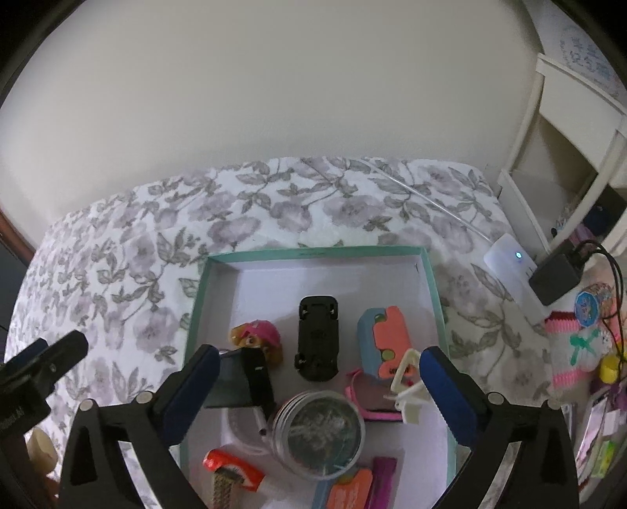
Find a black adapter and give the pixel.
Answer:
(557, 274)

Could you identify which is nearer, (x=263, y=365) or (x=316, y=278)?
(x=263, y=365)

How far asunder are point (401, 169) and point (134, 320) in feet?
1.437

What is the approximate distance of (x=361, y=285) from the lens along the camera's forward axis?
23.9cm

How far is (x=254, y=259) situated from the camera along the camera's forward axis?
0.245 metres

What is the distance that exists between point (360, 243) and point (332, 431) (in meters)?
0.197

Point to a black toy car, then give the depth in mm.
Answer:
(318, 339), 191 mm

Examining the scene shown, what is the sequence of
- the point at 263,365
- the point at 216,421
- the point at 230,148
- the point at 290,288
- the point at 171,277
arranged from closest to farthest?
the point at 263,365 → the point at 216,421 → the point at 290,288 → the point at 171,277 → the point at 230,148

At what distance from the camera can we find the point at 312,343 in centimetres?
19.0

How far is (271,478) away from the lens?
149mm

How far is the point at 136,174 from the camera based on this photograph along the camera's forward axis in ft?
1.244

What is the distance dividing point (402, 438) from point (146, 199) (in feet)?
1.736

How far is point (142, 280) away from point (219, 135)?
0.868 ft

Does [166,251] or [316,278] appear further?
[166,251]

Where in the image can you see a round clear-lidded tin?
(319, 429)

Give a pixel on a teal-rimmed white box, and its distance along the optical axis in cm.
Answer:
(314, 253), 23.9 cm

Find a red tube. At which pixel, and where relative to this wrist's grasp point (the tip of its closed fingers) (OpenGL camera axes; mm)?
(231, 472), offset (-69, -120, -6)

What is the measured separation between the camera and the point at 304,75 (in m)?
0.257

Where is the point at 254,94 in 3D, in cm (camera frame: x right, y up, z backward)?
(-9.7, 27.6, -28.0)

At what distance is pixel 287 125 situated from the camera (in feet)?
1.077

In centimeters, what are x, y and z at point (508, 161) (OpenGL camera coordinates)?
(37.6, 22.6, -32.4)

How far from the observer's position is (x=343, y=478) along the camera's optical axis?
13.5cm

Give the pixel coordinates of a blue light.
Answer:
[519, 255]
